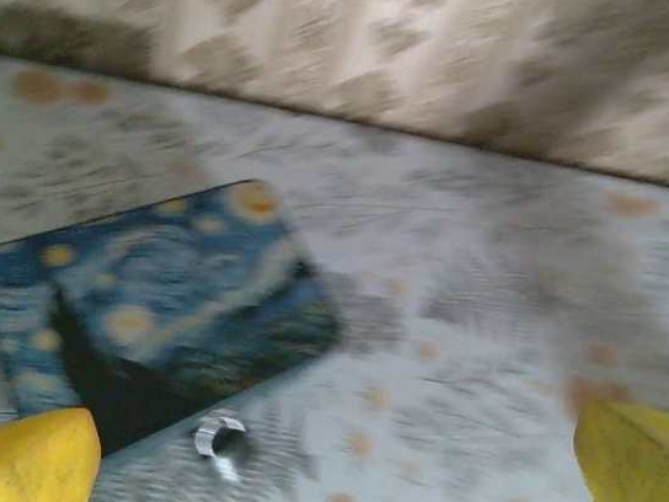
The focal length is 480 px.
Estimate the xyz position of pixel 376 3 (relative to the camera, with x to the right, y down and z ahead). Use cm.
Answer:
(3.4, -20.1, 38.8)

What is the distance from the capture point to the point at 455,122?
1.678ft

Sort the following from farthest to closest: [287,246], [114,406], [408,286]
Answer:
1. [408,286]
2. [287,246]
3. [114,406]

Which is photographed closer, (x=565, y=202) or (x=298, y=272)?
(x=298, y=272)

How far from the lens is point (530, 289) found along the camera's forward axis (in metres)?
0.459

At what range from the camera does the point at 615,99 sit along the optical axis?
49.5 cm

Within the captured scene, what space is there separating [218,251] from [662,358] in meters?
0.446

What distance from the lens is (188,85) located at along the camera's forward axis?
44.9 cm

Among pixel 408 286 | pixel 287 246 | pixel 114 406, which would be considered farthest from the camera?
pixel 408 286

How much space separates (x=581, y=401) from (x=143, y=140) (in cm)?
43.7

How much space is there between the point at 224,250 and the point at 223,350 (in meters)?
0.062

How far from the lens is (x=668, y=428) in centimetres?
7.7

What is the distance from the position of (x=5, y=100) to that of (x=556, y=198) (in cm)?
53.7

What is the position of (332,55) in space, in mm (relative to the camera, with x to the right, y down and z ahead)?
(-2, -175, 430)

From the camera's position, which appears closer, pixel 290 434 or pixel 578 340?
pixel 290 434

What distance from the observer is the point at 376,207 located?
0.445 m

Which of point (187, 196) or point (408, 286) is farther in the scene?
point (408, 286)

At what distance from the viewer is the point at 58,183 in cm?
35.6

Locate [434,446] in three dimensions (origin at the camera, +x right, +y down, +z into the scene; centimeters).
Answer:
(7.4, 14.5, 35.5)

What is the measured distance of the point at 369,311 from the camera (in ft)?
1.283

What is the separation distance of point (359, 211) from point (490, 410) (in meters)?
0.200

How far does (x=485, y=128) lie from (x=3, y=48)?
0.466 m

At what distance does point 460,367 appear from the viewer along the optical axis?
0.394 metres
